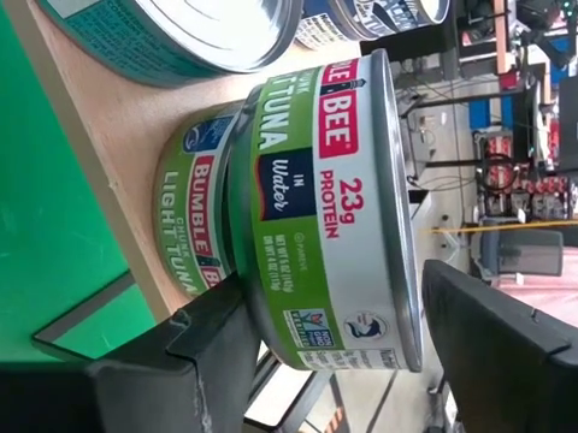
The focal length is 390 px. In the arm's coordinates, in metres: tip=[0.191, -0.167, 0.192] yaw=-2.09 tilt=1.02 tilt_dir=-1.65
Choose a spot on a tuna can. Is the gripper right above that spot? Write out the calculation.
Tuna can: at (319, 206)
Spot straight below the gripper: (38, 245)
Error right in the image ≈ -0.024 m, ignoring height (the point only appears right of the landing spot because of the viewpoint)
Error up in the image ≈ 0.021 m
Image right, in the arm's axes = (cos(yaw), sin(yaw)) = (cos(-2.09), sin(-2.09)) = (-0.496, -0.868)
Image up, in the arm's axes = (-sin(yaw), cos(yaw)) = (0.868, -0.496)
Move = error right × image right + error up × image up = -0.024 × (-0.496, -0.868) + 0.021 × (0.868, -0.496) = (0.030, 0.010) m
New position = tip + move = (0.191, -0.167) + (0.030, 0.010) = (0.221, -0.157) m
Distance to move = √(0.030² + 0.010²) = 0.032 m
Lined up (within 0.02 m)? 0.032 ≥ 0.02, so no
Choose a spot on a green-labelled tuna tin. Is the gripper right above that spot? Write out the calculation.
Green-labelled tuna tin: at (190, 220)
Spot straight below the gripper: (38, 245)
Error right in the image ≈ -0.023 m, ignoring height (the point only appears right of the landing spot because of the viewpoint)
Error up in the image ≈ 0.017 m
Image right, in the arm's axes = (cos(yaw), sin(yaw)) = (cos(-2.09), sin(-2.09)) = (-0.496, -0.868)
Image up, in the arm's axes = (-sin(yaw), cos(yaw)) = (0.868, -0.496)
Move = error right × image right + error up × image up = -0.023 × (-0.496, -0.868) + 0.017 × (0.868, -0.496) = (0.026, 0.012) m
New position = tip + move = (0.191, -0.167) + (0.026, 0.012) = (0.217, -0.155) m
Distance to move = √(0.026² + 0.012²) = 0.029 m
Lined up (within 0.02 m)? 0.029 ≥ 0.02, so no
